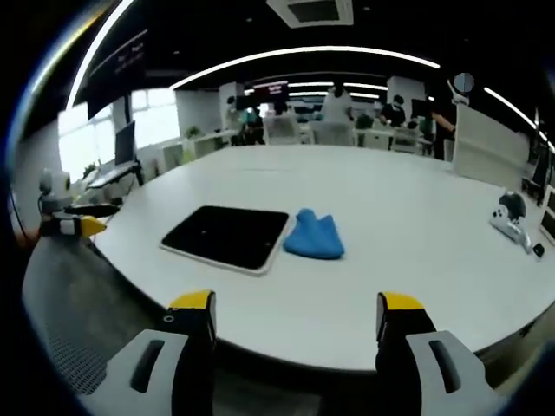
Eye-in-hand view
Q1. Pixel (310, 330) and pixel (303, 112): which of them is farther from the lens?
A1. Pixel (303, 112)

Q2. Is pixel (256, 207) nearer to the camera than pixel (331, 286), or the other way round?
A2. Pixel (331, 286)

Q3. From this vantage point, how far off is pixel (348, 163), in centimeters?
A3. Roughly 71.3cm

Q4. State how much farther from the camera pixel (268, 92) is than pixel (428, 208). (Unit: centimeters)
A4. Roughly 224.3cm

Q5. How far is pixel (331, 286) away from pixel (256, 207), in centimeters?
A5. Roughly 25.3cm

